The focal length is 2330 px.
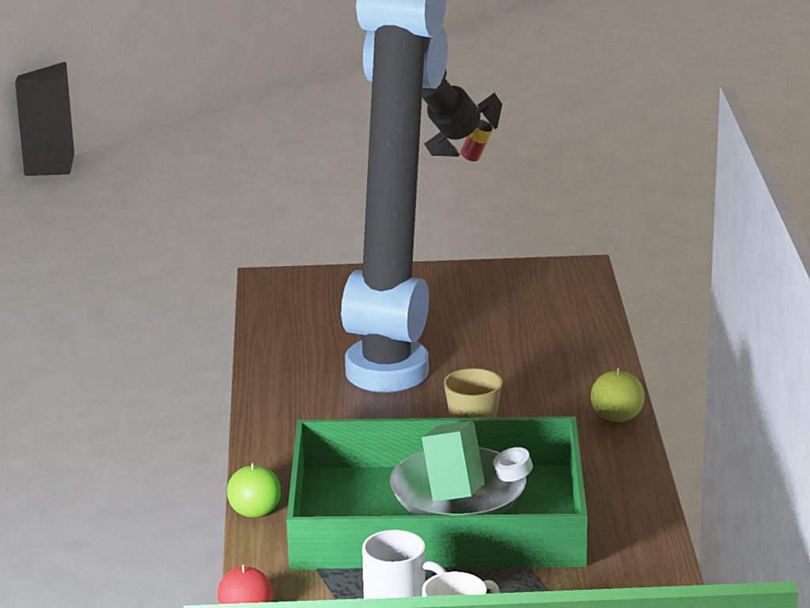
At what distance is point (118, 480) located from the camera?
4450 millimetres

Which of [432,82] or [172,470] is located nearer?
[432,82]

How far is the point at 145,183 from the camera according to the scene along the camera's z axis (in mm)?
5743

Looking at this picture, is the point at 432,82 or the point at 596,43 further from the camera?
the point at 596,43

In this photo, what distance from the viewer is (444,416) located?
10.939ft

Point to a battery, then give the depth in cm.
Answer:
(476, 142), 368.8 cm

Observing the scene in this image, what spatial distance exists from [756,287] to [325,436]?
0.715 metres

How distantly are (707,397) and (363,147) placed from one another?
7.051 ft

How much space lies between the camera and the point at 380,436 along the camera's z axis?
318.0cm

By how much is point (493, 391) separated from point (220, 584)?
0.555 metres

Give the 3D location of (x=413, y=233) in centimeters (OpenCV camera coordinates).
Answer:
(1.2, -10.1, 336.7)

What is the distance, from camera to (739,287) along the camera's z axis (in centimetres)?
359.7

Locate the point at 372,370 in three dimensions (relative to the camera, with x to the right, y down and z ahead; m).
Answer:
(-0.048, 0.096, 3.390)

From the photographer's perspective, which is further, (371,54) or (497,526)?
(371,54)

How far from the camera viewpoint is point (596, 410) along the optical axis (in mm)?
3293

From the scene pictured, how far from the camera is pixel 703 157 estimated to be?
5.825 m

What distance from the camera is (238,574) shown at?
9.370ft

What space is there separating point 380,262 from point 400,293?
53 mm
